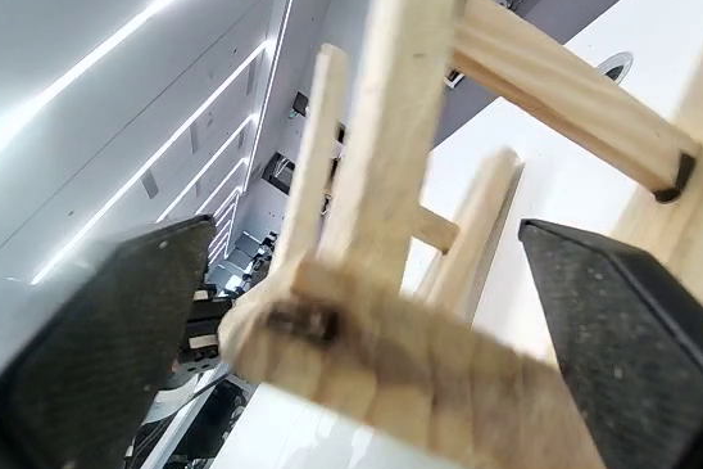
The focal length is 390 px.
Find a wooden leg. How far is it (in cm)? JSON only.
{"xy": [502, 50], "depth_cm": 14.6}
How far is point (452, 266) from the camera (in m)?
0.303
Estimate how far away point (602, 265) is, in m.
0.067
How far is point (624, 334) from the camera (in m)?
0.063
